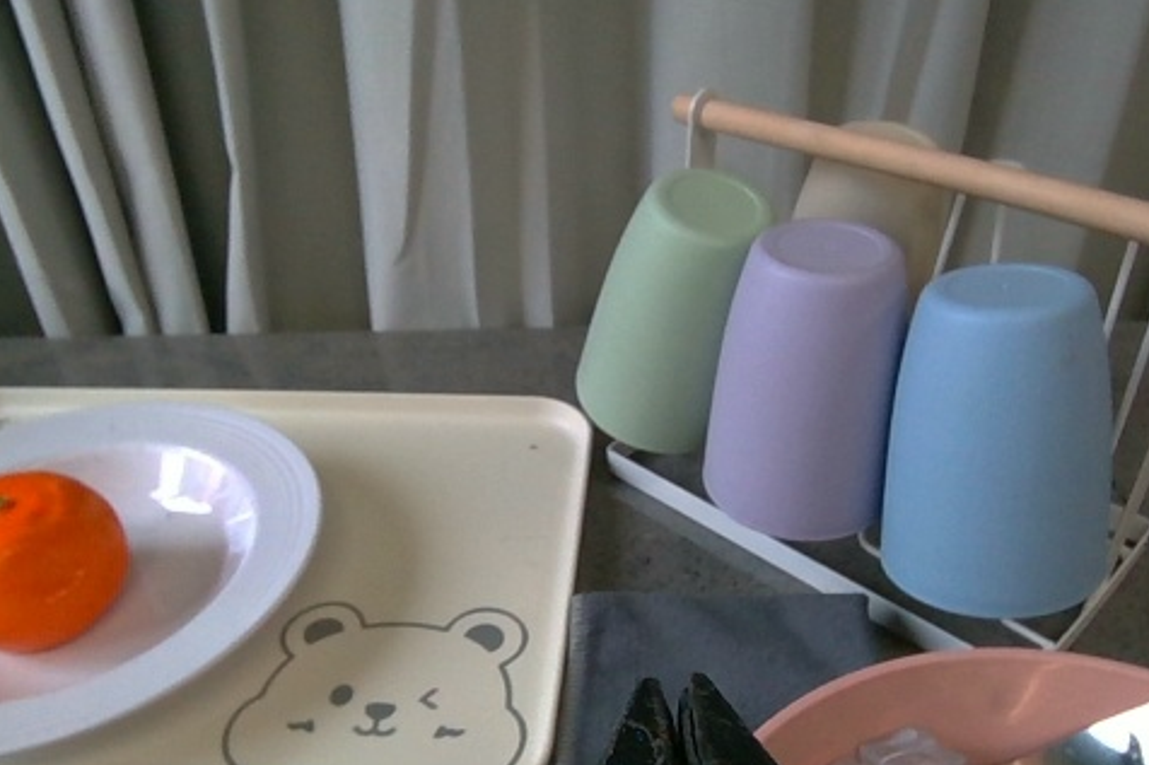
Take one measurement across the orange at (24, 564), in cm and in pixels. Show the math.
Real size ~ 7.3 cm
Edge pixels: (24, 471), (24, 650)
Size in pixels = 650 - 471 = 179 px
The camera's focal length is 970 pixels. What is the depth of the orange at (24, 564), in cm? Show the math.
Depth = focal length * real size / size in pixels = 970 * 7.3 / 179 = 39.6 cm
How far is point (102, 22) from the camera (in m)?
0.507
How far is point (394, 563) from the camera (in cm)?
43.9
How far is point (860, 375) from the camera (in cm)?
33.4
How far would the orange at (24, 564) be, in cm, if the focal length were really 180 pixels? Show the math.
Depth = focal length * real size / size in pixels = 180 * 7.3 / 179 = 7.3 cm
